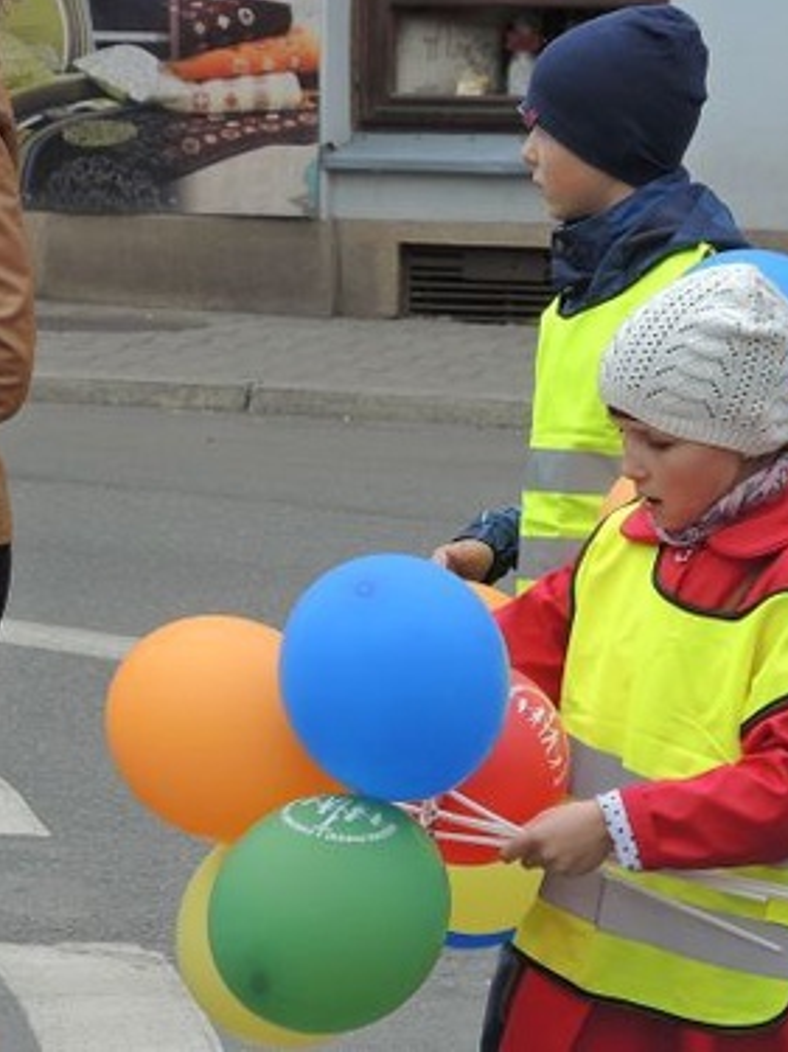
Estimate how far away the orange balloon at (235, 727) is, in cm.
585.6
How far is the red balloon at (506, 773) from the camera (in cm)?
582.3
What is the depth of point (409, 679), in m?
5.614
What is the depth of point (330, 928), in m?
5.659
